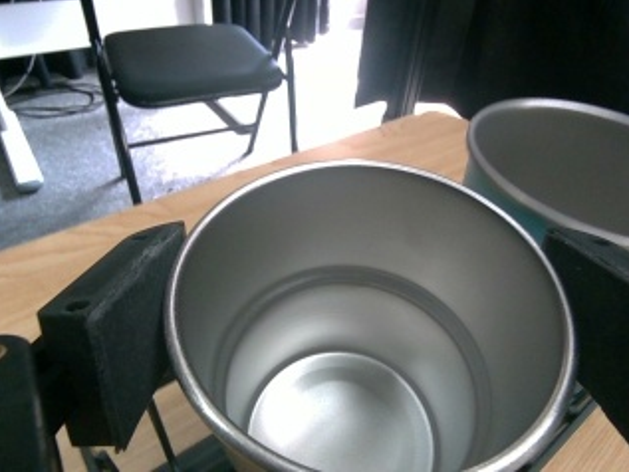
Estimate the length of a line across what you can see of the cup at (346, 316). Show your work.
True span ≈ 6.9 cm
Edges: (167, 316), (568, 316)
Span in the image = 568 − 167 = 401 px
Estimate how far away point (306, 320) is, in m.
0.124
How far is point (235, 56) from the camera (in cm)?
103.0
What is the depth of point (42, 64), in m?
1.664
